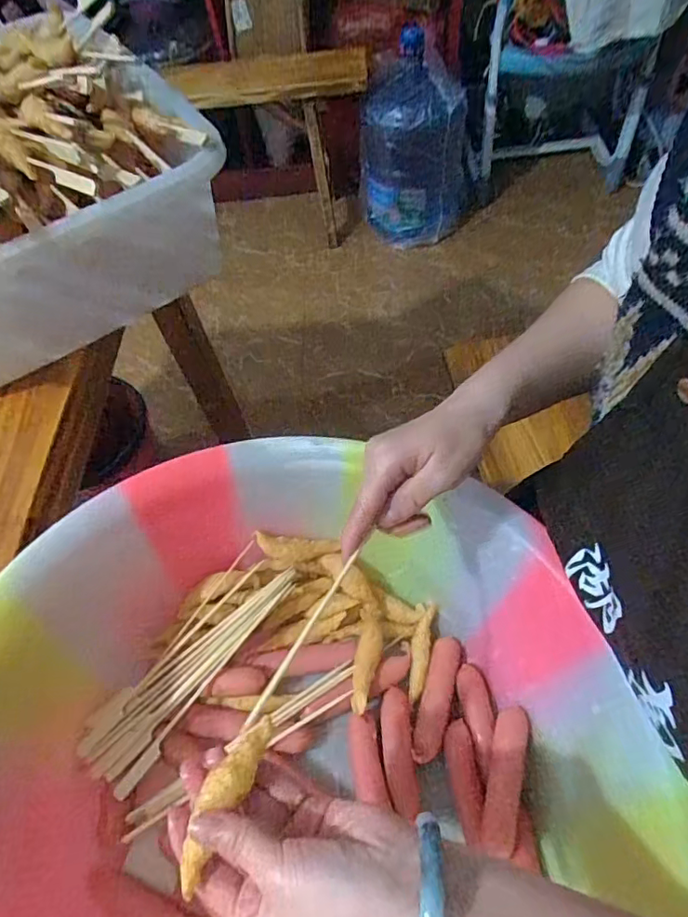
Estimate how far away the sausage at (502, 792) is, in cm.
40.6
